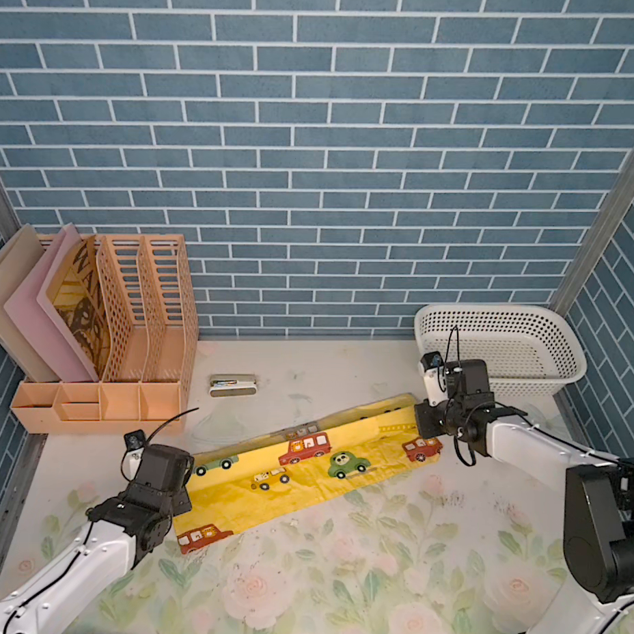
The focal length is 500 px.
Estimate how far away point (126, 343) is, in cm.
118.4
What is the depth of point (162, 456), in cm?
67.2
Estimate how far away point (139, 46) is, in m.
0.79
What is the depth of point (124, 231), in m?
1.04
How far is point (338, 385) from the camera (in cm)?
115.3
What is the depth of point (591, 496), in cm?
50.0
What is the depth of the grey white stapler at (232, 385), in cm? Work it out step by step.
Opposite edges: (207, 385), (258, 385)
Physical size ≈ 11.3 cm
Apparent size = 258 − 207 = 51 px
Distance from the camera = focal length × physical size ÷ apparent size = 500 × 11.3 ÷ 51 = 110.8 cm
